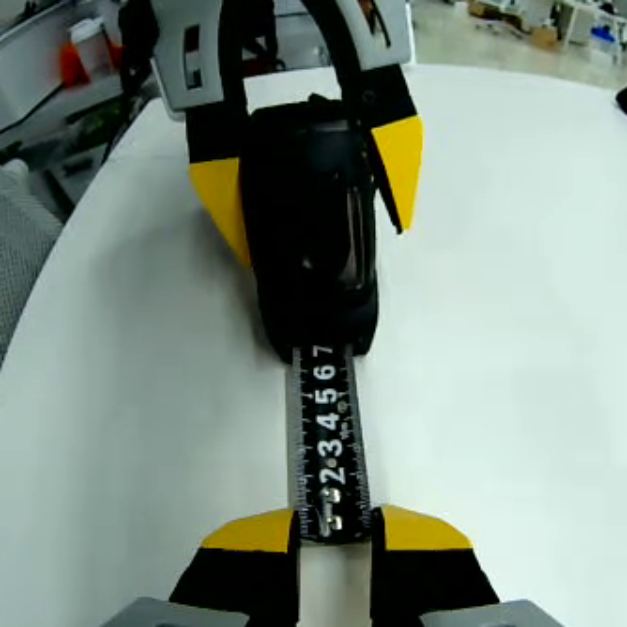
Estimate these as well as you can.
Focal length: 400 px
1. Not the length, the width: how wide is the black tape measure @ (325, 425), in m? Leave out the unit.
0.023
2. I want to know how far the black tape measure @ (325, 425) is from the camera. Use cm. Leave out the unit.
13.3
